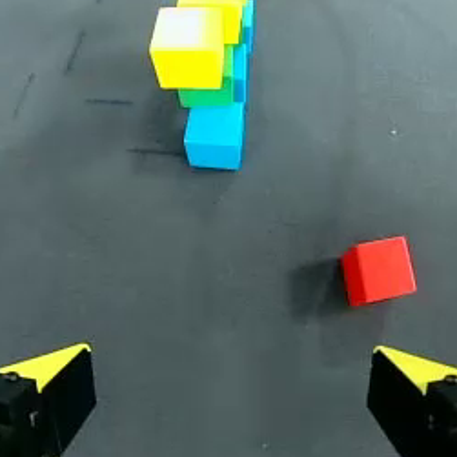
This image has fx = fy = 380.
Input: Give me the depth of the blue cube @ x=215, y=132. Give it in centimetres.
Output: I'd estimate 20.8 centimetres.
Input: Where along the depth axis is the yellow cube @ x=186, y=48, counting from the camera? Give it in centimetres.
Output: Close to 15.6 centimetres.
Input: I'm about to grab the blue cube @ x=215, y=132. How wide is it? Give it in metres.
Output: Somewhere near 0.032 metres.
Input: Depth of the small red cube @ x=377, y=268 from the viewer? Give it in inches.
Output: 7.3 inches from the camera.
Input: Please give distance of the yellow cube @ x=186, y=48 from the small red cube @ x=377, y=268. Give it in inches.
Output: The distance is about 5.6 inches.
